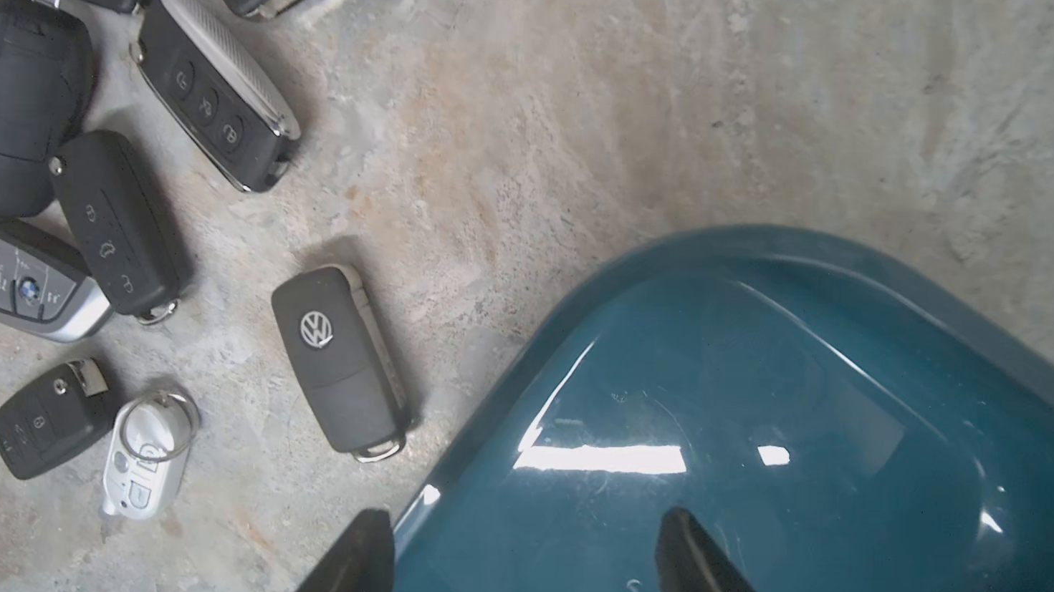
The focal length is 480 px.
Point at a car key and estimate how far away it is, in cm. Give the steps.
Location: (25, 103)
Opposite edges: (15, 215), (36, 1)
Span in the image = sqrt((36 - 15)**2 + (215 - 1)**2) = 215 px
Real span ~ 7.9 cm
Distance from the camera = focal length * real span / span in the image = 480 * 7.9 / 215 = 17.6 cm
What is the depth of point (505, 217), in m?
0.164
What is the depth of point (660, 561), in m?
0.093
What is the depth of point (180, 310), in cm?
20.4
